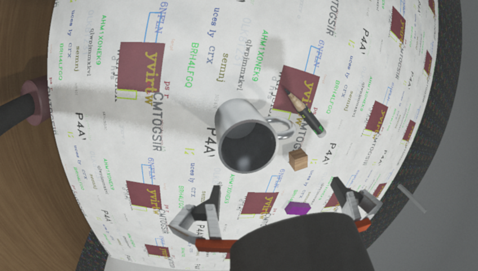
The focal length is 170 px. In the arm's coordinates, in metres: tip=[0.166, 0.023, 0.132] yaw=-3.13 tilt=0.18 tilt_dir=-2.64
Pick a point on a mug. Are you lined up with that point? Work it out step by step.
Mug: pixel (247, 138)
Going straight down, the gripper lands at: (245, 124)
Gap right in the picture ≈ 0.001 m
Gap up in the picture ≈ -0.019 m
Picture right, in the arm's axes = (cos(yaw), sin(yaw)) = (cos(-3.13), sin(-3.13)) = (-1.000, -0.012)
Picture up, in the arm's axes = (-sin(yaw), cos(yaw)) = (0.012, -1.000)
Move = gap right * picture right + gap up * picture up = 0.001 * (-1.000, -0.012) + (-0.019) * (0.012, -1.000) = (-0.001, 0.019) m
New position = tip + move = (0.166, 0.023) + (-0.001, 0.019) = (0.165, 0.042) m
Distance to move = sqrt((-0.001)^2 + 0.019^2) = 0.019 m
Lined up (within 0.02 m)? 0.019 < 0.02, so yes
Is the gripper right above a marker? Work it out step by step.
Marker: pixel (307, 116)
Going straight down, the gripper lands at: (245, 124)
Gap right in the picture ≈ 0.095 m
Gap up in the picture ≈ 0.011 m
Picture right, in the arm's axes = (cos(yaw), sin(yaw)) = (cos(-3.13), sin(-3.13)) = (-1.000, -0.012)
Picture up, in the arm's axes = (-sin(yaw), cos(yaw)) = (0.012, -1.000)
Move = gap right * picture right + gap up * picture up = 0.095 * (-1.000, -0.012) + 0.011 * (0.012, -1.000) = (-0.095, -0.012) m
New position = tip + move = (0.166, 0.023) + (-0.095, -0.012) = (0.071, 0.011) m
Distance to move = sqrt((-0.095)^2 + (-0.012)^2) = 0.096 m
Lined up (within 0.02 m)? 0.096 >= 0.02, so no
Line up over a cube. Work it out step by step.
Cube: pixel (298, 159)
Going straight down, the gripper lands at: (245, 124)
Gap right in the picture ≈ 0.085 m
Gap up in the picture ≈ -0.063 m
Picture right, in the arm's axes = (cos(yaw), sin(yaw)) = (cos(-3.13), sin(-3.13)) = (-1.000, -0.012)
Picture up, in the arm's axes = (-sin(yaw), cos(yaw)) = (0.012, -1.000)
Move = gap right * picture right + gap up * picture up = 0.085 * (-1.000, -0.012) + (-0.063) * (0.012, -1.000) = (-0.086, 0.062) m
New position = tip + move = (0.166, 0.023) + (-0.086, 0.062) = (0.080, 0.085) m
Distance to move = sqrt((-0.086)^2 + 0.062^2) = 0.106 m
Lined up before the move (within 0.02 m)? 0.106 >= 0.02, so no
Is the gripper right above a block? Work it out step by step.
Block: pixel (297, 208)
Going straight down, the gripper lands at: (245, 124)
Gap right in the picture ≈ 0.115 m
Gap up in the picture ≈ -0.208 m
Picture right, in the arm's axes = (cos(yaw), sin(yaw)) = (cos(-3.13), sin(-3.13)) = (-1.000, -0.012)
Picture up, in the arm's axes = (-sin(yaw), cos(yaw)) = (0.012, -1.000)
Move = gap right * picture right + gap up * picture up = 0.115 * (-1.000, -0.012) + (-0.208) * (0.012, -1.000) = (-0.117, 0.207) m
New position = tip + move = (0.166, 0.023) + (-0.117, 0.207) = (0.049, 0.230) m
Distance to move = sqrt((-0.117)^2 + 0.207^2) = 0.238 m
Lined up (within 0.02 m)? 0.238 >= 0.02, so no
